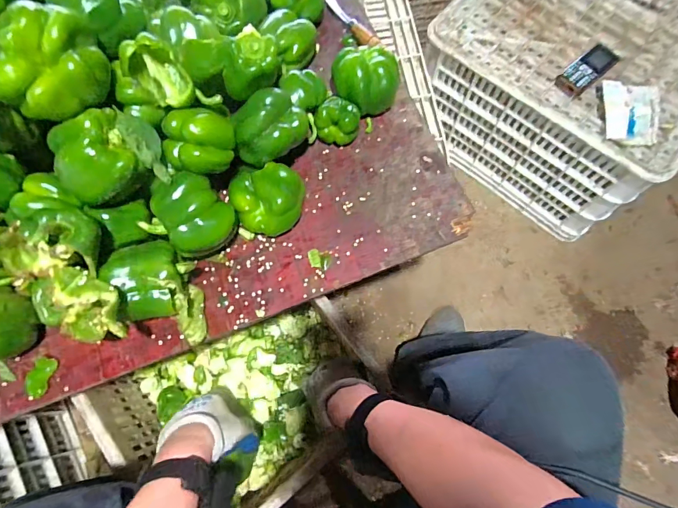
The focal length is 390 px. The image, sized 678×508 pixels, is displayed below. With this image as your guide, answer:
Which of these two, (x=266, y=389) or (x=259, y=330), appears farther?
(x=259, y=330)

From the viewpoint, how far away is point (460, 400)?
40.5 centimetres

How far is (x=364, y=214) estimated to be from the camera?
1.767 ft

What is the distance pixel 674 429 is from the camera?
744 mm

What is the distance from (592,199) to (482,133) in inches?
10.09

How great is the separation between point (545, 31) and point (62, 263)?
2.879 feet

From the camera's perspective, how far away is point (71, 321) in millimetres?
424

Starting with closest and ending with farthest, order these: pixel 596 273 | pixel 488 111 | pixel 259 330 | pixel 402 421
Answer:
pixel 402 421
pixel 259 330
pixel 488 111
pixel 596 273

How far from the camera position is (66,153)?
1.353 feet

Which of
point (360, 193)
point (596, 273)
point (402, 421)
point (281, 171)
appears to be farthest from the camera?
point (596, 273)

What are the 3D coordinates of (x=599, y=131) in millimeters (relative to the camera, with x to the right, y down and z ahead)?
(452, -211, 662)

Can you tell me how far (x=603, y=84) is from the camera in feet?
2.215

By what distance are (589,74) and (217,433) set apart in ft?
2.658

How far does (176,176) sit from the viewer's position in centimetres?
47.5

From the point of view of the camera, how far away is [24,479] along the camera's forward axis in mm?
610

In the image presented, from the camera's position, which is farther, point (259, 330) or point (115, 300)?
point (259, 330)

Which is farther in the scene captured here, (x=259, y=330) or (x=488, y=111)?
(x=488, y=111)

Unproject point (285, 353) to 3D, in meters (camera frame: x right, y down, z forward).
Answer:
(-0.088, 0.167, 0.650)

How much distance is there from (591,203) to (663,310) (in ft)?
1.026

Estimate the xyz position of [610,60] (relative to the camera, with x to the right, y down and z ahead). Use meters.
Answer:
(0.476, -0.337, 0.670)

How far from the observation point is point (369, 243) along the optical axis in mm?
525

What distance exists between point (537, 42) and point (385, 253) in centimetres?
55.5

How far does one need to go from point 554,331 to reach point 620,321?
0.144m
